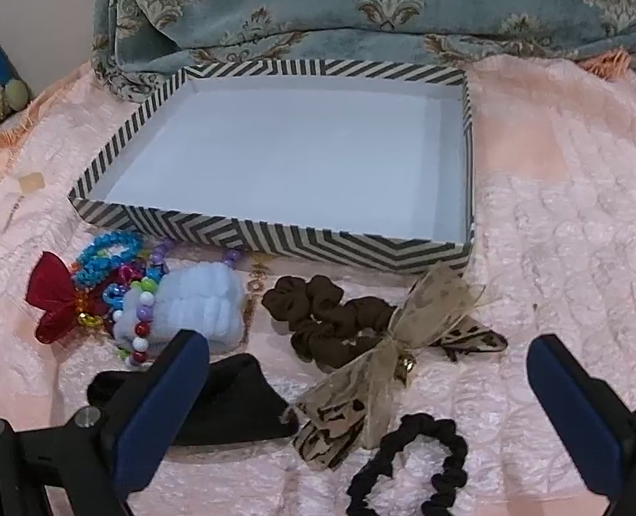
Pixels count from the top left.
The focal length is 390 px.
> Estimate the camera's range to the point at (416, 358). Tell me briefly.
21.2 centimeters, roughly.
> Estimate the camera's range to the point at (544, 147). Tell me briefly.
30.2 centimeters, roughly.
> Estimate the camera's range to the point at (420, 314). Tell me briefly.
20.0 centimeters, roughly.
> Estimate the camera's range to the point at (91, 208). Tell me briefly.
28.9 centimeters, roughly.
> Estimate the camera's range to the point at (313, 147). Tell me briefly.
33.5 centimeters, roughly.
